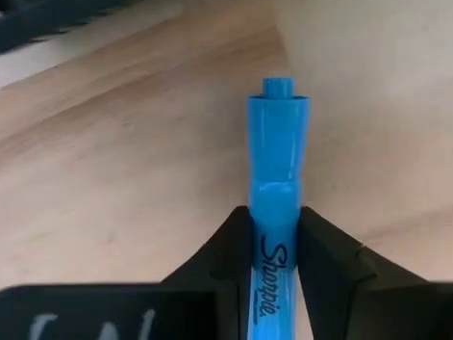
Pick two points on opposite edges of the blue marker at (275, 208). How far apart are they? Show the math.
Actual size ≈ 1.5 cm
Edges: (249, 208), (299, 209)
Apparent size = √((299 - 249)² + (209 - 208)²) = 50 px
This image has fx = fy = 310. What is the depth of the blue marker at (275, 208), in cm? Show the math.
Distance = focal length × actual size / apparent size = 310 × 1.5 / 50 = 9.3 cm
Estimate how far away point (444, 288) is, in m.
0.036
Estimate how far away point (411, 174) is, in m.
0.116
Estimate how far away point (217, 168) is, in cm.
11.5
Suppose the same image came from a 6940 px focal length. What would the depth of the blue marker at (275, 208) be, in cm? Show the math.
Distance = focal length × actual size / apparent size = 6940 × 1.5 / 50 = 208.2 cm
